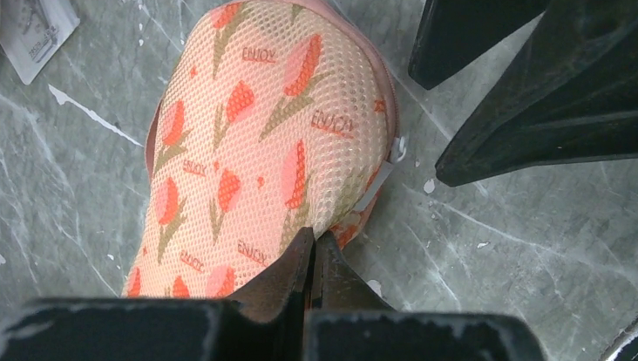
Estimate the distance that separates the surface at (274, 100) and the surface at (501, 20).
94 mm
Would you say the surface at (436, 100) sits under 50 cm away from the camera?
Yes
